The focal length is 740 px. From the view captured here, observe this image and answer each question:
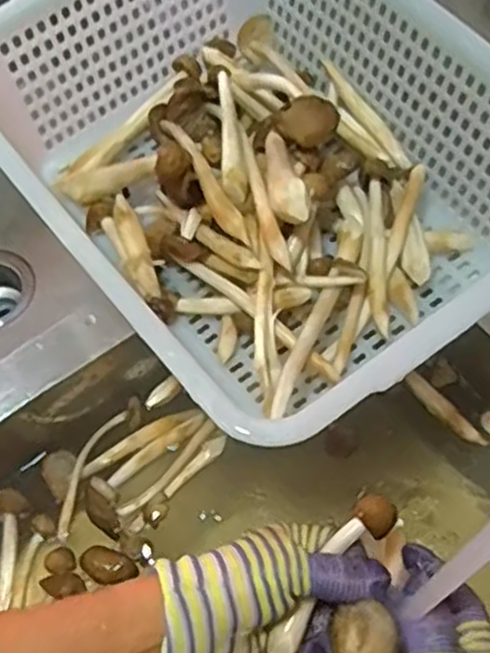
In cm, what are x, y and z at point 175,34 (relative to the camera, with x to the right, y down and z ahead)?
(-5.8, -23.4, 65.5)

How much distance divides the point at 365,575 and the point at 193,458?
238 mm

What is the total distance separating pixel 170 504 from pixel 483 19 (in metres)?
0.397

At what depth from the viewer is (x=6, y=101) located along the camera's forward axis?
59.5 cm

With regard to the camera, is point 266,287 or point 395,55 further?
point 395,55

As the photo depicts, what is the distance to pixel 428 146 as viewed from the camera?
1.924ft

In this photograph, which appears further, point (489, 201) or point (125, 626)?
point (489, 201)

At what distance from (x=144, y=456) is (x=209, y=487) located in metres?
0.058

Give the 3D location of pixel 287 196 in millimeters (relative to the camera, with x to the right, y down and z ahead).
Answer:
(28, -85, 524)

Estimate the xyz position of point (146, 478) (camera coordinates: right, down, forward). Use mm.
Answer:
(-79, 122, 580)

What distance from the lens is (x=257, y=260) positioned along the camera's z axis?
536 mm

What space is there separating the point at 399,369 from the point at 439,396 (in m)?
0.202

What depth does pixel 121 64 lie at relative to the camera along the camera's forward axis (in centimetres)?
64.0

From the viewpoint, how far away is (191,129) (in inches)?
24.96

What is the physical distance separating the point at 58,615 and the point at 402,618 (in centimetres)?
17.5

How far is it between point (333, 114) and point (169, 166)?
4.70 inches

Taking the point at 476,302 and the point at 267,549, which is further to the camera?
the point at 476,302

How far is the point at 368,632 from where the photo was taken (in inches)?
14.41

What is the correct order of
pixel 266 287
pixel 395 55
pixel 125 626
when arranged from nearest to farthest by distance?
pixel 125 626 → pixel 266 287 → pixel 395 55

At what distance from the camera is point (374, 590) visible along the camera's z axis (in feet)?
1.225

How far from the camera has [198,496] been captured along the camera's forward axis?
22.70 inches

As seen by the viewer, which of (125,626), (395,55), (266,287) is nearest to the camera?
(125,626)

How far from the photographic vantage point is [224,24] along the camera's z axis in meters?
0.678
